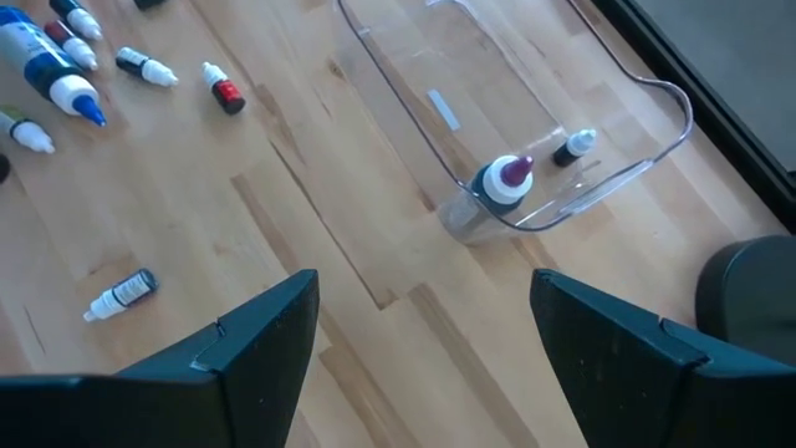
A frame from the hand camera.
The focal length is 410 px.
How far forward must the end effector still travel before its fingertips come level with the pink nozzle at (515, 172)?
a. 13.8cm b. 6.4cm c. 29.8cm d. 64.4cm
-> a. 13.8cm
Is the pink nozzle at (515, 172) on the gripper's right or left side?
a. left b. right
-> b. right
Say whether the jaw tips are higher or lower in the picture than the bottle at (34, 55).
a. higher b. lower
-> b. lower
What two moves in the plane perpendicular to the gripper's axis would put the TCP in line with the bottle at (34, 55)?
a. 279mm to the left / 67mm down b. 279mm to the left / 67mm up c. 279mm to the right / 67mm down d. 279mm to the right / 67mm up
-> b. 279mm to the left / 67mm up
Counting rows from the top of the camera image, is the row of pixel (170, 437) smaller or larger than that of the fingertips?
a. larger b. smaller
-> a. larger
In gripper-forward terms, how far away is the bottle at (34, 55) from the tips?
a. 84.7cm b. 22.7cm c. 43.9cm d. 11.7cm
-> b. 22.7cm
